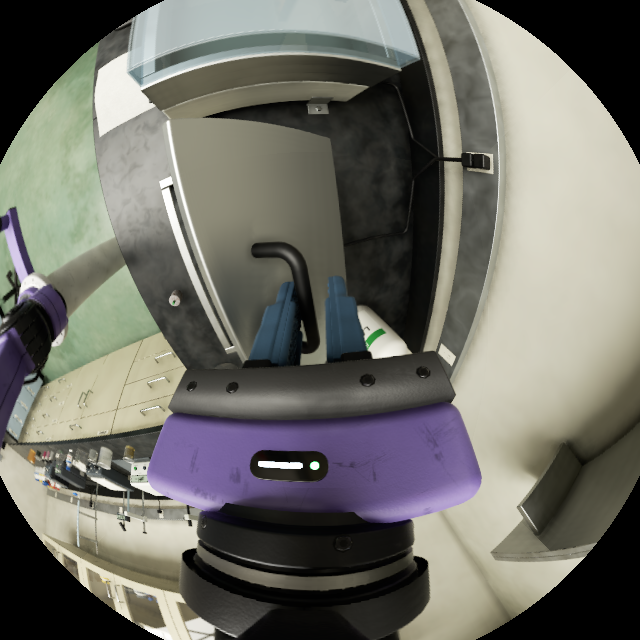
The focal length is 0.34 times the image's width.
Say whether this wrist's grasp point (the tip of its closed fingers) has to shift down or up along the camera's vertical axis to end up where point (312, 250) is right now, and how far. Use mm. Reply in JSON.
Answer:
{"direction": "up", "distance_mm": 48}

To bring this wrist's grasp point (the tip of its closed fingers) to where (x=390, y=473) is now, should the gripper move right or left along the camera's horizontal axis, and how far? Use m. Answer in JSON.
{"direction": "right", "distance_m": 0.020}

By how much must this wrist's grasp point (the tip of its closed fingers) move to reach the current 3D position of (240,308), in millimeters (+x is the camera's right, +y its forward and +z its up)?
(-45, -27, -10)

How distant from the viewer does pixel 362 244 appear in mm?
464

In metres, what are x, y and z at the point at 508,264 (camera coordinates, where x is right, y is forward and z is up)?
(0.349, 0.279, 0.103)

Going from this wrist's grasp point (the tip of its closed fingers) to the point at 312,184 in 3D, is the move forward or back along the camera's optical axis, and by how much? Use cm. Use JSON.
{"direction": "forward", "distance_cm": 1.9}

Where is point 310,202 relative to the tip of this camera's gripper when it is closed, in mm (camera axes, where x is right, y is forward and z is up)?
(-5, 23, 90)

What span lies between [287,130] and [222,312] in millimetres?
149

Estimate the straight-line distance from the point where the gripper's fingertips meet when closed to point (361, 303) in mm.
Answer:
420

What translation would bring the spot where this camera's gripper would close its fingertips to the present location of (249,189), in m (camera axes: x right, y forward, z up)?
(-0.039, -0.043, 0.063)

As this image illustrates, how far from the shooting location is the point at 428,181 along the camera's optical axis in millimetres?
365

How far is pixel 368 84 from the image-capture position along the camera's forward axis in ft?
0.597

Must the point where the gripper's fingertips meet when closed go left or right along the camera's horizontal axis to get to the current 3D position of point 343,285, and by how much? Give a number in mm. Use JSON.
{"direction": "right", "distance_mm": 18}

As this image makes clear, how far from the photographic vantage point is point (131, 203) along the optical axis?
0.242 meters

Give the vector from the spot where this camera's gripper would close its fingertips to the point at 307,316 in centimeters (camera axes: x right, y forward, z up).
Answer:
(-0.4, -1.4, -1.5)

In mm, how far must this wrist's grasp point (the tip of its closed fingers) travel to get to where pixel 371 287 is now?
416

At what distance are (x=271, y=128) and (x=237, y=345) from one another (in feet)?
0.511

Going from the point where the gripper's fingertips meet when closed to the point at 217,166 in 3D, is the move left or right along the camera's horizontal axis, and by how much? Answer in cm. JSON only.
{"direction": "left", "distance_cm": 5.1}

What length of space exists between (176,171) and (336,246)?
0.198 metres

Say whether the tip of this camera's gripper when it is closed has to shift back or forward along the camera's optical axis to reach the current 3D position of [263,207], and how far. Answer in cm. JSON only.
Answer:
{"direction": "back", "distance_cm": 2.8}
